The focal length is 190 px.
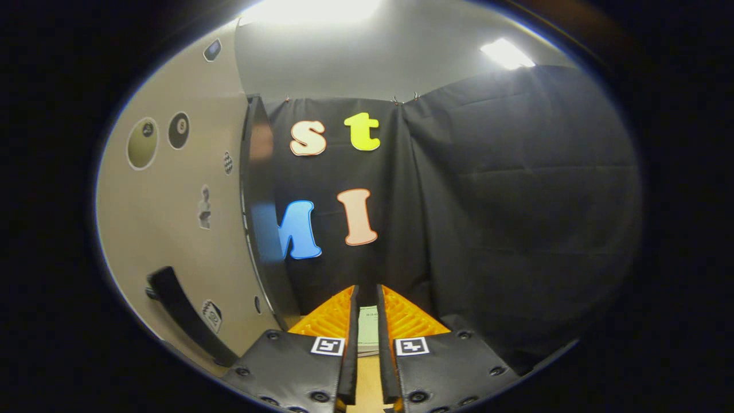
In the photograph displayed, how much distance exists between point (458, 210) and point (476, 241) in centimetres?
18.0

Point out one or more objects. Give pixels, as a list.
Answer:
- door handle [184, 312]

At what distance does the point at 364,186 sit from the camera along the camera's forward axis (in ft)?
3.13

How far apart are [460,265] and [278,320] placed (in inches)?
29.32

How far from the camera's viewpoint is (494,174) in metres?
0.60

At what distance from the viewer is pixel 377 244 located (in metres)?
0.94

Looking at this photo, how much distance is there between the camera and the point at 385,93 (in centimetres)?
111.6

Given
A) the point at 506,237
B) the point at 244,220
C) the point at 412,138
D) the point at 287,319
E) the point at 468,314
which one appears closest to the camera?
the point at 244,220

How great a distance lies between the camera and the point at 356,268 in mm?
892

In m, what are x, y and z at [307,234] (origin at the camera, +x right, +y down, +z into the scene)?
(-0.281, 0.124, 0.819)

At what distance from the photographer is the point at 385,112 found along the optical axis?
1.06 meters

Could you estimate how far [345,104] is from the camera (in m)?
0.99

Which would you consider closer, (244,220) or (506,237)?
(244,220)

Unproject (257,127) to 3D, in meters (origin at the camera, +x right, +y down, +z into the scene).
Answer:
(-0.281, -0.242, 0.359)

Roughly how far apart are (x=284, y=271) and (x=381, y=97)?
1354 millimetres

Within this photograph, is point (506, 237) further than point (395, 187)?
No

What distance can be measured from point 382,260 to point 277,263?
0.58m

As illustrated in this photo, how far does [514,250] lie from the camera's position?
20.76 inches
